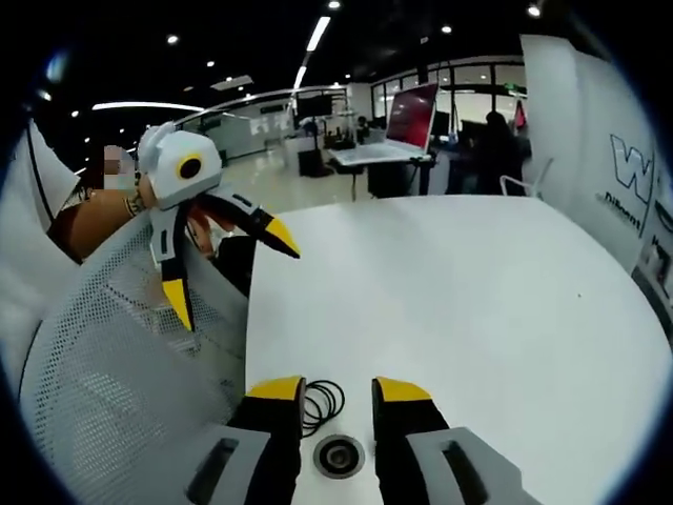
Operator: Is the distance from the camera to the wheel near (339, 456) smaller than the distance from the camera to the red laptop near (405, 116)? Write 1 for yes and 0 for no.
Robot: 1
Operator: Point (303, 362) closer than point (169, 237)? Write 1 for yes and 0 for no.
Robot: 0
Operator: Estimate depth: point (450, 91).
Robot: 242.2 centimeters.
Operator: Is point (378, 216) more than 27 centimeters from where the picture was taken? Write 1 for yes and 0 for no.
Robot: 1
